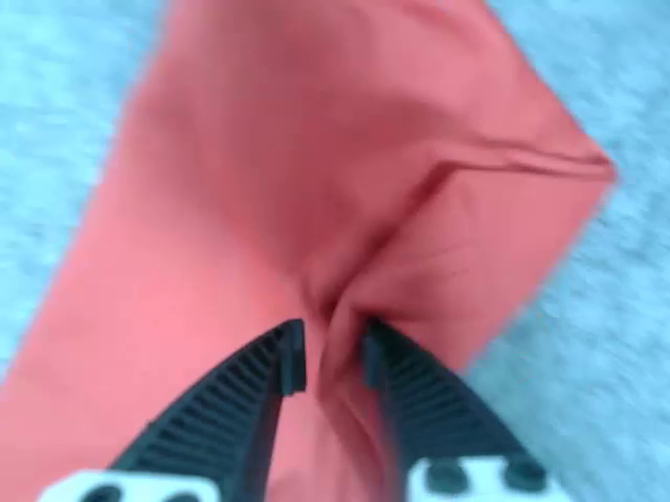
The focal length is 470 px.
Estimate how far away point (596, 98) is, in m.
0.143
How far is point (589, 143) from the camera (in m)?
0.139
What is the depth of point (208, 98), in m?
0.156
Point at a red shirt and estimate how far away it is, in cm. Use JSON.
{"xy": [313, 156], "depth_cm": 14.5}
